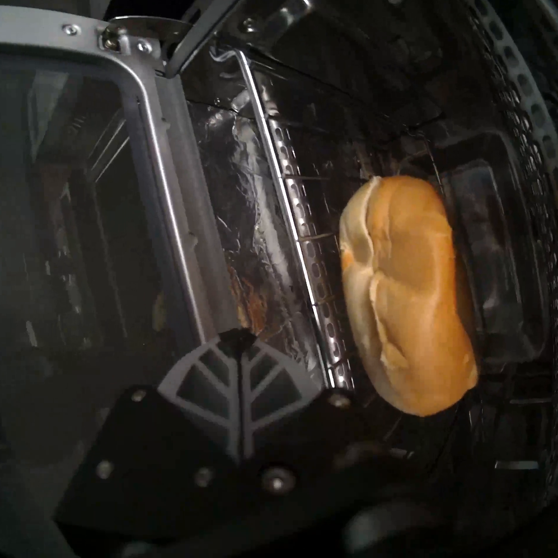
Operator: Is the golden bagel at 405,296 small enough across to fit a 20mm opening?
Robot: No
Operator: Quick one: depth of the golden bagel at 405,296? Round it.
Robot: Depth: 9cm.
